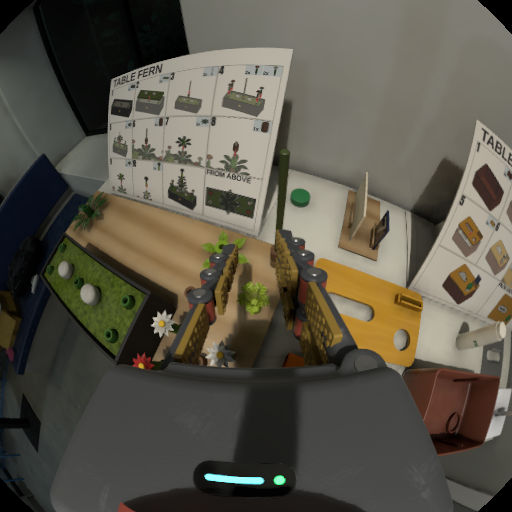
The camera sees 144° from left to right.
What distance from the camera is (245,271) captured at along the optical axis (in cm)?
30.3

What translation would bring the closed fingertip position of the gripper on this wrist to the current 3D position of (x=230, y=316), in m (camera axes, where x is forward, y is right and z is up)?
(0.104, -0.036, -0.078)

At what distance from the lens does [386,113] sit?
0.747ft

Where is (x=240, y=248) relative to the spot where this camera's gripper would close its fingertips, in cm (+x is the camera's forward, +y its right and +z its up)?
(15.3, -2.5, 1.7)

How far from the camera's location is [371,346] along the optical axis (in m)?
0.237

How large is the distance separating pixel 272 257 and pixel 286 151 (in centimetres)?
16.1

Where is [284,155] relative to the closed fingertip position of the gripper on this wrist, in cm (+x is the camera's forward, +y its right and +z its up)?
(-3.2, 2.0, 8.0)

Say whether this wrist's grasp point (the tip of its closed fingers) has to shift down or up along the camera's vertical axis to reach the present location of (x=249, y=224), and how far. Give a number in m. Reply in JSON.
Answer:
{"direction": "up", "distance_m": 0.057}

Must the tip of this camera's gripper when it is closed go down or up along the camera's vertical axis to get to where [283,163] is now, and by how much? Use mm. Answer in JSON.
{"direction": "up", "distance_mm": 76}

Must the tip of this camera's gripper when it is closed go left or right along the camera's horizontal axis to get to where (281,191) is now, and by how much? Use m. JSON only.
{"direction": "right", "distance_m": 0.022}

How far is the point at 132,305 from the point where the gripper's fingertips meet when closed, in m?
0.161

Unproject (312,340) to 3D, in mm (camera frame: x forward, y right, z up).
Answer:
(93, 28, -42)

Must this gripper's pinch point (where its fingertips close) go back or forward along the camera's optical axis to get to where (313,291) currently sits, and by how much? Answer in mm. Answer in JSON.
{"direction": "back", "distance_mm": 81}

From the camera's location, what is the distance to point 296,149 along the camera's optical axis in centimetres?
37.6

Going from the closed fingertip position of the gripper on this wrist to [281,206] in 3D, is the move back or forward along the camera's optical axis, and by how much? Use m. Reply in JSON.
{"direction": "forward", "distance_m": 0.020}

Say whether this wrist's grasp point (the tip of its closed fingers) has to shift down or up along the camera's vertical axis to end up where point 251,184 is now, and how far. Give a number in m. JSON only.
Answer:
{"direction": "up", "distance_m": 0.113}

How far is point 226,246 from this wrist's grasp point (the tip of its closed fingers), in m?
0.031

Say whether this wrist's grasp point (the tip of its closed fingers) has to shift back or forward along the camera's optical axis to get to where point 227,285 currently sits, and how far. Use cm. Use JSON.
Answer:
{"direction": "back", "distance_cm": 2.7}
